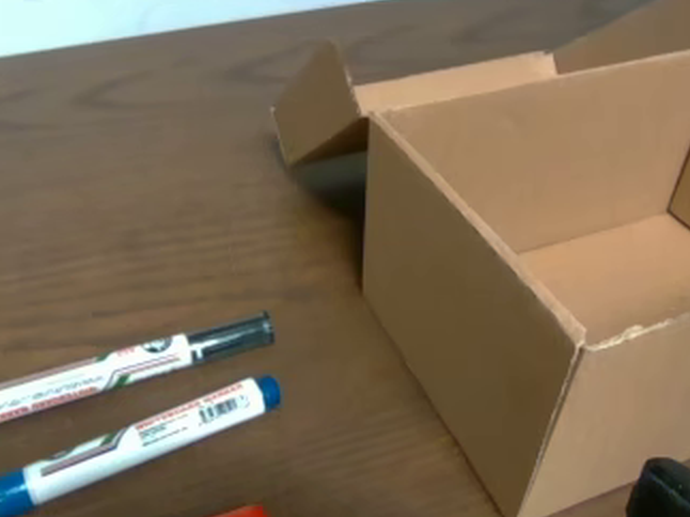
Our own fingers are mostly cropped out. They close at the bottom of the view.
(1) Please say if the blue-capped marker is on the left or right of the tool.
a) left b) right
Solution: a)
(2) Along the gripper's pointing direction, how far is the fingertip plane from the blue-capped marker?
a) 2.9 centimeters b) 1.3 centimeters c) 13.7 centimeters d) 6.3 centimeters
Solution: c)
